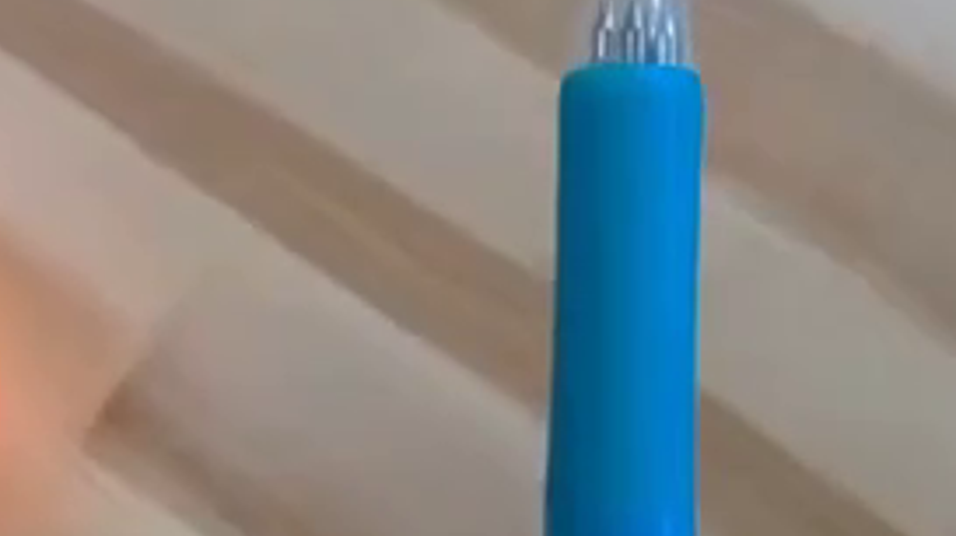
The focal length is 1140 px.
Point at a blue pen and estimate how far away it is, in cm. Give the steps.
Pixel: (628, 218)
Edge pixels: (547, 460), (694, 465)
Apparent size = sqrt((694 - 547)^2 + (465 - 460)^2) = 147 px
Real size: about 1.3 cm
Distance = focal length * real size / apparent size = 1140 * 1.3 / 147 = 10.1 cm
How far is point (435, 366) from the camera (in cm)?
17.0
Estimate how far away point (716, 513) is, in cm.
16.8
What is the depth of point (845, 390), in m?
0.17
